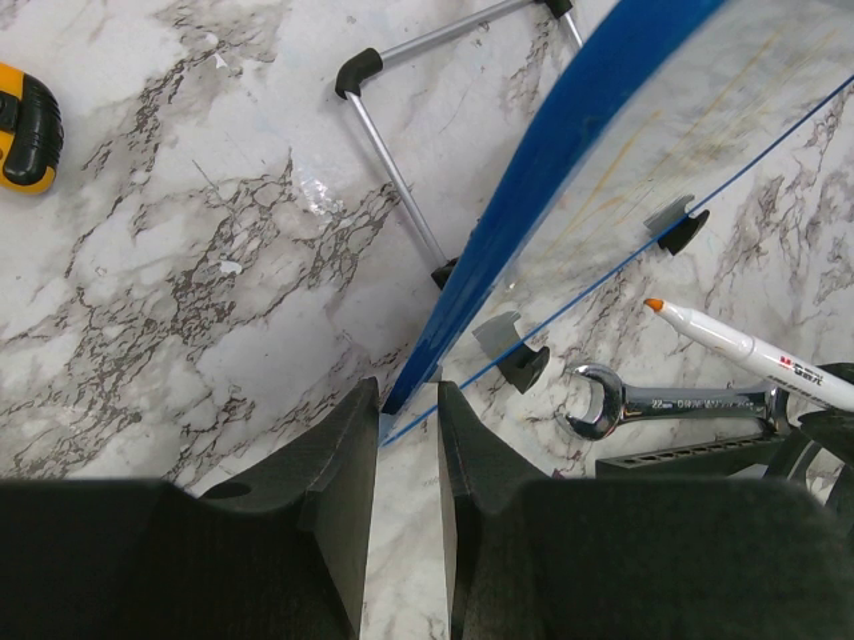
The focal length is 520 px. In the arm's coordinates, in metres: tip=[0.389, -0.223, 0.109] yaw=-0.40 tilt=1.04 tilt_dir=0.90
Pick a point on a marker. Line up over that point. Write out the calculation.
Marker: at (757, 356)
Where the gripper would land: (329, 389)
Offset right in the picture ≈ 0.091 m
Offset up in the picture ≈ 0.010 m
Picture right, in the arm's axes = (cos(yaw), sin(yaw)) = (cos(-0.40), sin(-0.40)) = (0.921, -0.389)
Picture up, in the arm's axes = (-sin(yaw), cos(yaw)) = (0.389, 0.921)
Move = offset right * picture right + offset up * picture up = 0.091 * (0.921, -0.389) + 0.010 * (0.389, 0.921) = (0.088, -0.026) m
Target = tip + move = (0.389, -0.223) + (0.088, -0.026) = (0.477, -0.249) m
Distance to move = sqrt(0.088^2 + (-0.026)^2) = 0.092 m
Lined up to begin with (within 0.02 m)? 0.092 >= 0.02, so no
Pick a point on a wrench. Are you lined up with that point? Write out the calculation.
Wrench: at (623, 403)
Where the gripper would land: (329, 389)
Offset right in the picture ≈ 0.166 m
Offset up in the picture ≈ -0.008 m
Picture right, in the arm's axes = (cos(yaw), sin(yaw)) = (cos(-0.40), sin(-0.40)) = (0.921, -0.389)
Picture up, in the arm's axes = (-sin(yaw), cos(yaw)) = (0.389, 0.921)
Move = offset right * picture right + offset up * picture up = 0.166 * (0.921, -0.389) + (-0.008) * (0.389, 0.921) = (0.150, -0.072) m
Target = tip + move = (0.389, -0.223) + (0.150, -0.072) = (0.539, -0.295) m
Distance to move = sqrt(0.150^2 + (-0.072)^2) = 0.166 m
Lined up (within 0.02 m)? 0.166 >= 0.02, so no
